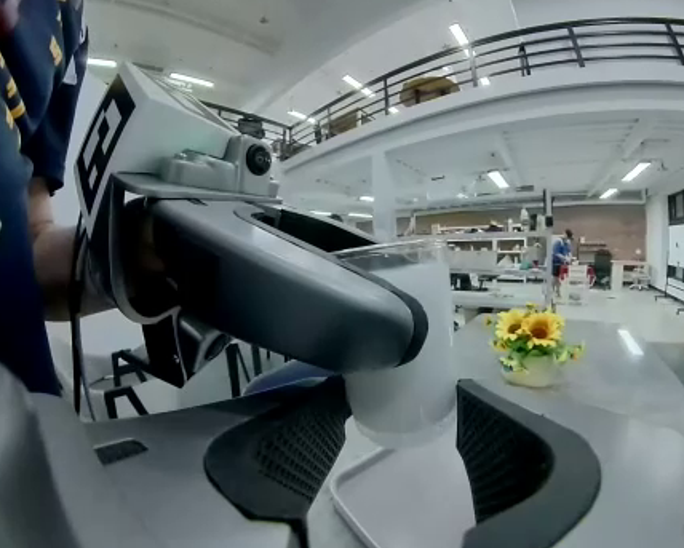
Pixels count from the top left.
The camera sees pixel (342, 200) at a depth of 5.14 m.
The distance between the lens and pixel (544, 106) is 1.59 m.
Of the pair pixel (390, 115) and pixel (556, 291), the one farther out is pixel (556, 291).
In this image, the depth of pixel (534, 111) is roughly 1.67 m.
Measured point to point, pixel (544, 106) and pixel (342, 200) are 4.09 m apart.
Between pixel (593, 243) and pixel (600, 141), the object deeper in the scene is pixel (593, 243).
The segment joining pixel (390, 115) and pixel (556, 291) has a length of 4.40 m.
